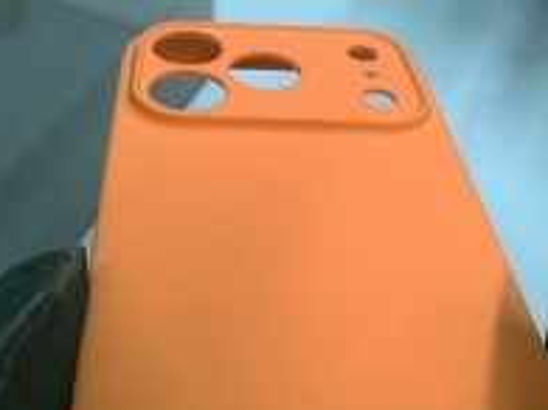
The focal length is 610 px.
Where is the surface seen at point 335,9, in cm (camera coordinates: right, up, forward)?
(3.0, 9.5, 30.3)

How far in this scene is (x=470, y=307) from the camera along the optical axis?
8.9cm

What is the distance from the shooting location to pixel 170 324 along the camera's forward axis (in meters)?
0.083

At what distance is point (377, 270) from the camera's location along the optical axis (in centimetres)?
9.2

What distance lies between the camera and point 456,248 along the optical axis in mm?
97

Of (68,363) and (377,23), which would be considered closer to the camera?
(68,363)

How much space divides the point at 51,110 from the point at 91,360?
0.115m

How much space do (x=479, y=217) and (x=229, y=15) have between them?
22.0 cm

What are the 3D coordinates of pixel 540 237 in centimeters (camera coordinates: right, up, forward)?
(9.7, -1.2, 22.1)

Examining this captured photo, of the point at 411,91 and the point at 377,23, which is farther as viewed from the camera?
the point at 377,23

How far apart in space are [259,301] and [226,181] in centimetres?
2.5

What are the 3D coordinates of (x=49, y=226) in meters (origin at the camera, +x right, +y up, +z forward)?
(-0.077, -0.007, 0.206)

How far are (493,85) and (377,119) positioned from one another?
177 mm

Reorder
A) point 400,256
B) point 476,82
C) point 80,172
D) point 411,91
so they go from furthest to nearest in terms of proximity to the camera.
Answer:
1. point 476,82
2. point 80,172
3. point 411,91
4. point 400,256

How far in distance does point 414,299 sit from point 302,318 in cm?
1.7

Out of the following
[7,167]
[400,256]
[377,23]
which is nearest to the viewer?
[400,256]

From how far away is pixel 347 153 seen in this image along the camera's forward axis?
0.111 metres

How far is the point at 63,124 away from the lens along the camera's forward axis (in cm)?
18.4

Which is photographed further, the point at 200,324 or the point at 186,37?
the point at 186,37

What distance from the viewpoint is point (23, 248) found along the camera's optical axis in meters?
0.201

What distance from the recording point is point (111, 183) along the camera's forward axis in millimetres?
99

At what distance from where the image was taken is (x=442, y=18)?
30.4cm
